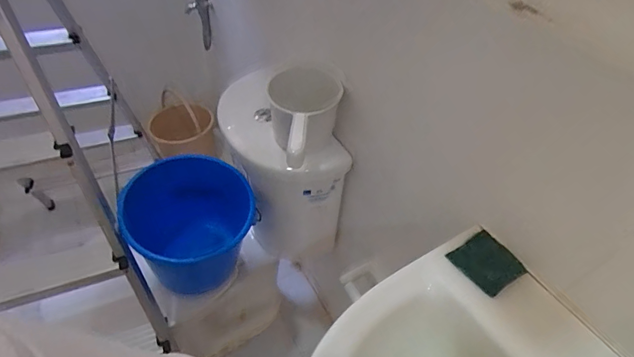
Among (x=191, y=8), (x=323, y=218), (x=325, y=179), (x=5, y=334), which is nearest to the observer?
(x=5, y=334)

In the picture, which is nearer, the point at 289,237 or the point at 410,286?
the point at 410,286

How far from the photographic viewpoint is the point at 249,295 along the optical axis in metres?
1.193

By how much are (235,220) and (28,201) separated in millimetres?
1141

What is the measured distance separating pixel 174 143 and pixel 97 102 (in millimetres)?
570

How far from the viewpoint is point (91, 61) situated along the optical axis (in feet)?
3.170

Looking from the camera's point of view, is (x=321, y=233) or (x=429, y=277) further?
(x=321, y=233)

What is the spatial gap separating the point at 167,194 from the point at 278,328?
0.688 meters

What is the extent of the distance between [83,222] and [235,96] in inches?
48.63

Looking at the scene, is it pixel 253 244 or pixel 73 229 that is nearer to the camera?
pixel 253 244

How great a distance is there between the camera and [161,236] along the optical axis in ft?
3.004

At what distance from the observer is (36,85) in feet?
1.884

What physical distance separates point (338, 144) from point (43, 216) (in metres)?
1.538

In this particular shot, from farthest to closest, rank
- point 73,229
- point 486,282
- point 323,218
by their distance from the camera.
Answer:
1. point 73,229
2. point 323,218
3. point 486,282

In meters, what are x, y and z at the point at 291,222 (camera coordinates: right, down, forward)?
(-0.061, 0.104, 0.873)

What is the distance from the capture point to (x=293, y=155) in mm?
556

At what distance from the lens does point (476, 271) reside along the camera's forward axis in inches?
17.73

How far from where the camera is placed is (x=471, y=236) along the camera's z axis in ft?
1.628

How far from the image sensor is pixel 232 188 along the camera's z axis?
896 mm

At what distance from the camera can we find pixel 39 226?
5.333 ft

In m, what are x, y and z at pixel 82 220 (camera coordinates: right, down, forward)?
(-1.076, 0.193, 1.679)

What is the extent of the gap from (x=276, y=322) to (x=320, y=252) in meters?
0.425

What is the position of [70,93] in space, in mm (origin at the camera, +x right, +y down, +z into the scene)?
(-727, -249, 1076)
